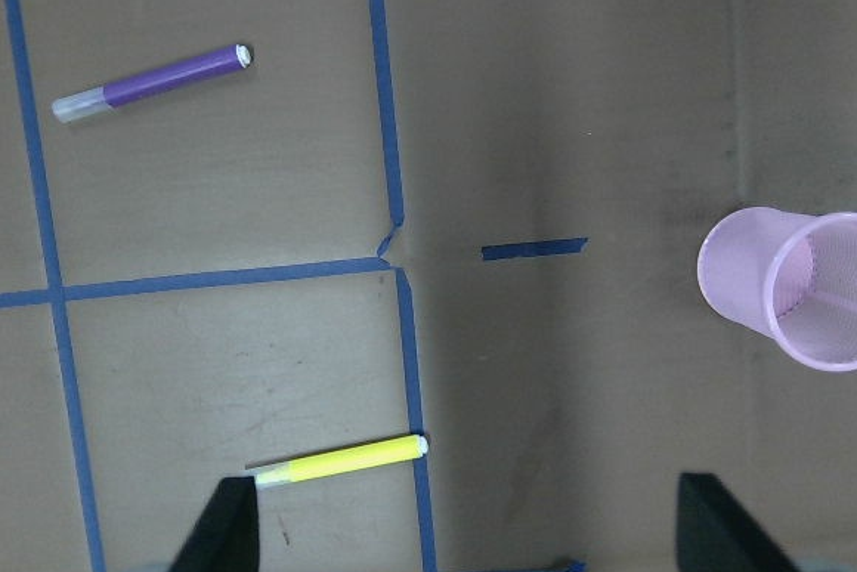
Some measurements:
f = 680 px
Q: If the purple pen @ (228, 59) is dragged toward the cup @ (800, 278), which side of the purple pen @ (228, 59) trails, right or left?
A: left
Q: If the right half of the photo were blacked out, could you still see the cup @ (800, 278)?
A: no
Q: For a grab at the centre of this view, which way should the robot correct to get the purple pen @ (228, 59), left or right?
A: left
